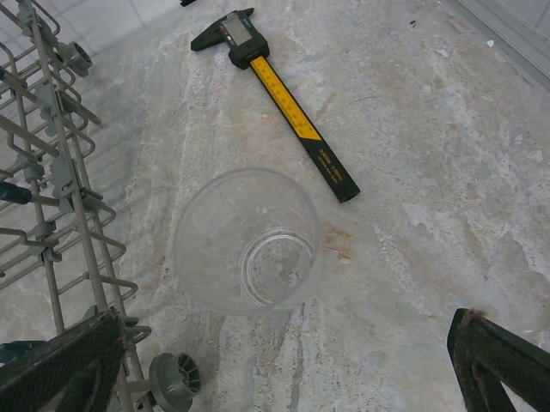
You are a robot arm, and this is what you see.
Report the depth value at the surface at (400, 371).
Roughly 190 millimeters.
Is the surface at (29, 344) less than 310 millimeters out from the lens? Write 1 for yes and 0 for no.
1
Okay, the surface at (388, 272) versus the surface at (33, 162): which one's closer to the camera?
The surface at (388, 272), it seems.
